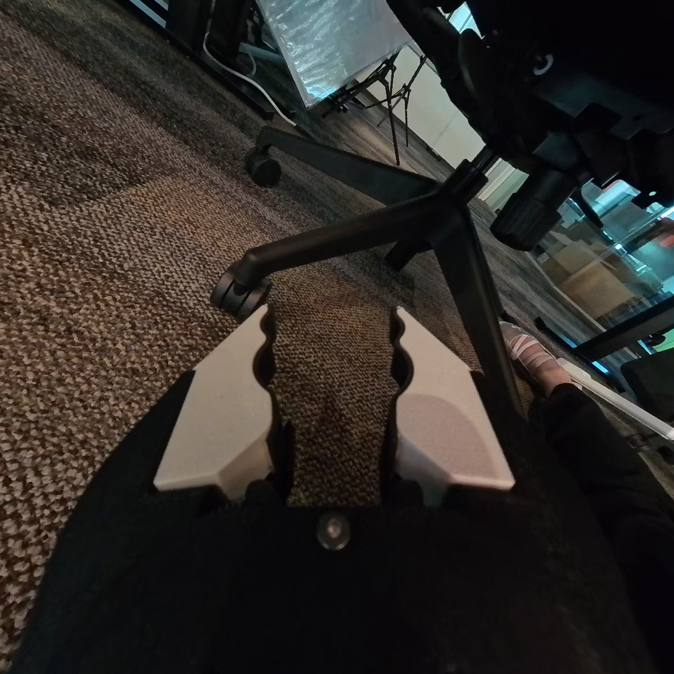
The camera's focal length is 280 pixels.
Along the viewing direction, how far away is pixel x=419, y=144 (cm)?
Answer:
Approx. 406.4 centimeters
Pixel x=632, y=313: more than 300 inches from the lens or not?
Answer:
Nope
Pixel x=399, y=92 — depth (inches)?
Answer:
Approx. 107.9 inches
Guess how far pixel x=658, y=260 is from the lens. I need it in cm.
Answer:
Approx. 382.7 centimeters
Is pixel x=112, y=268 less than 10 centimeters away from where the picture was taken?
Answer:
Nope
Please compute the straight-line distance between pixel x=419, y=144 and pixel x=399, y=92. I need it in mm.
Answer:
Approx. 1499 millimeters
